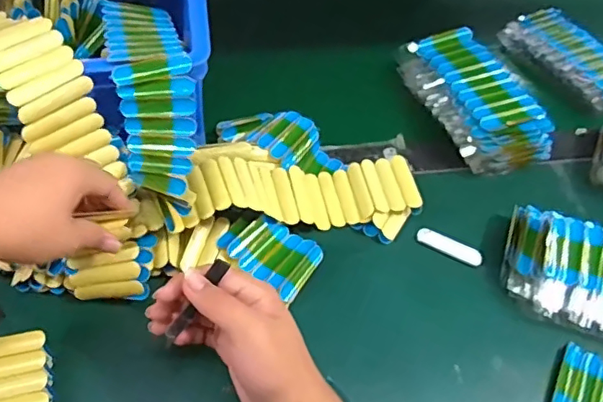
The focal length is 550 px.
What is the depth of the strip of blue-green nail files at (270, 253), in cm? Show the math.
Edge pixels: (231, 221), (310, 278)
Real size: about 8.7 cm
Apparent size = sqrt((310 - 231)^2 + (278 - 221)^2) = 97 px
Distance = focal length * real size / apparent size = 550 * 8.7 / 97 = 49.3 cm
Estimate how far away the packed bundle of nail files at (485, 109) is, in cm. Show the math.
Edge pixels: (429, 37), (528, 164)
Real size: about 17.4 cm
Apparent size = sqrt((528 - 429)^2 + (164 - 37)^2) = 161 px
Distance = focal length * real size / apparent size = 550 * 17.4 / 161 = 59.4 cm
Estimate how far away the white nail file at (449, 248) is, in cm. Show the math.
Edge pixels: (416, 233), (482, 262)
Real size: about 6.9 cm
Apparent size = sqrt((482 - 416)^2 + (262 - 233)^2) = 72 px
Distance = focal length * real size / apparent size = 550 * 6.9 / 72 = 52.7 cm
